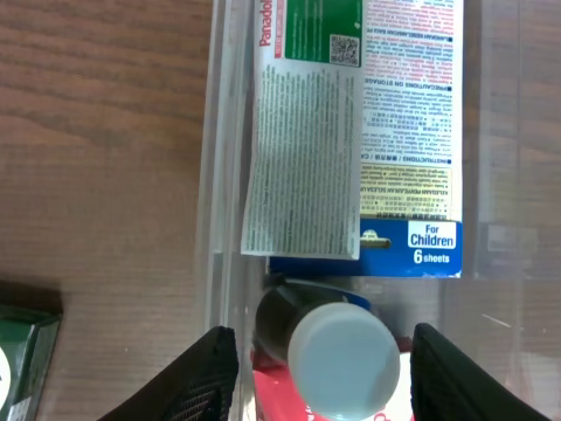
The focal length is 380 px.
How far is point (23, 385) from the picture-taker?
0.19 metres

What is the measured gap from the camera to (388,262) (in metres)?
0.18

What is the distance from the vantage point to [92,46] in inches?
8.67

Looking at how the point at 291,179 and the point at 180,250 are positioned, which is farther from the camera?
the point at 180,250

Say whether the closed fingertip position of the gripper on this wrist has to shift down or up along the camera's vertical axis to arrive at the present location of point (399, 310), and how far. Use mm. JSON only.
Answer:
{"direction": "down", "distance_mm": 24}

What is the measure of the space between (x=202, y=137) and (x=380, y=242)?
0.375 ft

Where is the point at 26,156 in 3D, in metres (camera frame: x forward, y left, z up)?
(0.215, 0.136, 0.029)

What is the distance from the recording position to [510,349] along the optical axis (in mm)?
215

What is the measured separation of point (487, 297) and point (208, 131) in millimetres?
191

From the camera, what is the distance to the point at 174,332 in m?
0.21

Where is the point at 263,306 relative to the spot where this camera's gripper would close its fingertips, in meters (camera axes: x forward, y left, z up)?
(0.065, 0.014, -0.006)

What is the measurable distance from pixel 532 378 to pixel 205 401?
22.5 centimetres

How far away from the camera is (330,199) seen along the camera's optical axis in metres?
0.16

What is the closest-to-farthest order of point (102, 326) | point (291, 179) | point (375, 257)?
point (291, 179), point (375, 257), point (102, 326)

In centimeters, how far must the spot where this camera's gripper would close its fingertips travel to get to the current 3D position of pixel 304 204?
7.4

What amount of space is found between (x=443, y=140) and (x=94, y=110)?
0.623 feet

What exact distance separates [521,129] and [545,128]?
17 millimetres

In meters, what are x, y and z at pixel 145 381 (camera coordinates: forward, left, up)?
(0.209, 0.072, -0.092)

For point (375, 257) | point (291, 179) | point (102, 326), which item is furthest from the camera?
point (102, 326)

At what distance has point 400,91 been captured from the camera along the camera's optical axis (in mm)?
189

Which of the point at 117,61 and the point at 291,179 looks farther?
the point at 117,61

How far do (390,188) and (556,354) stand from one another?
154 millimetres

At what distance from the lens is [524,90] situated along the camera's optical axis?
0.23 metres

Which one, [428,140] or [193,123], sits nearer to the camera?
[428,140]

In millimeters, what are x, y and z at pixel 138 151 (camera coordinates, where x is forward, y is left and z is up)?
(217, 78, 33)

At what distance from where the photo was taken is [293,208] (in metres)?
0.16

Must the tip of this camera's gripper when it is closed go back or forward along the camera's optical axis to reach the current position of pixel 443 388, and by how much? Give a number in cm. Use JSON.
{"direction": "back", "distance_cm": 3.3}
